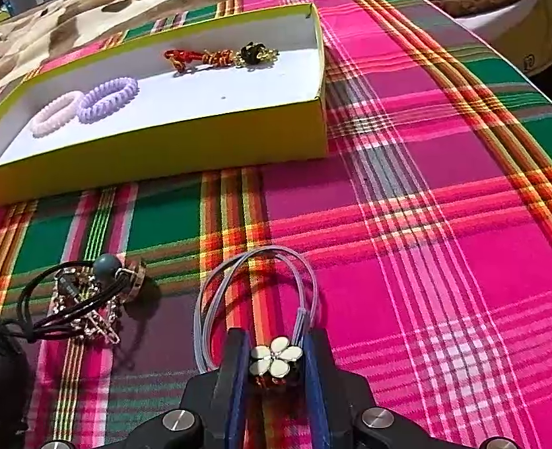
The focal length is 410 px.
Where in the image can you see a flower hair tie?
[275, 356]

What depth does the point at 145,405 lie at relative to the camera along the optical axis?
0.127 meters

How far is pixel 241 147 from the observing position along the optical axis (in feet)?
0.636

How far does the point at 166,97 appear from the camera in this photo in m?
0.275

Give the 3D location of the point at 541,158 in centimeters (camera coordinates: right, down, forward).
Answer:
(13.2, -3.4, 16.9)

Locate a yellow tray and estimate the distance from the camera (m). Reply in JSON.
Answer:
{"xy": [142, 175], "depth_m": 0.211}

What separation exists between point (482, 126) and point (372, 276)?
0.371 feet

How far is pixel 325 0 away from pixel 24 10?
2.331 meters

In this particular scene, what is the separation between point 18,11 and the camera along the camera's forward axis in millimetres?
1751

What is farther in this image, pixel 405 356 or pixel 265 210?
pixel 265 210

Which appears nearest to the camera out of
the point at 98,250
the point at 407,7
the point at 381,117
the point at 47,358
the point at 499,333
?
the point at 499,333

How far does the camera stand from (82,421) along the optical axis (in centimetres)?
12.5

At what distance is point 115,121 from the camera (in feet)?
0.880

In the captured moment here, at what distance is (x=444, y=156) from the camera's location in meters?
0.183

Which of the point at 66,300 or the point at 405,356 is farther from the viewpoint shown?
the point at 66,300

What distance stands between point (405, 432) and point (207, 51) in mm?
302

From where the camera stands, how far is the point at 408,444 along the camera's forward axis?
0.064 m

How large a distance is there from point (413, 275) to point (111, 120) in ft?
0.761

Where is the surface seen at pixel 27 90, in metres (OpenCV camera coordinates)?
(-0.240, -0.132, 0.325)
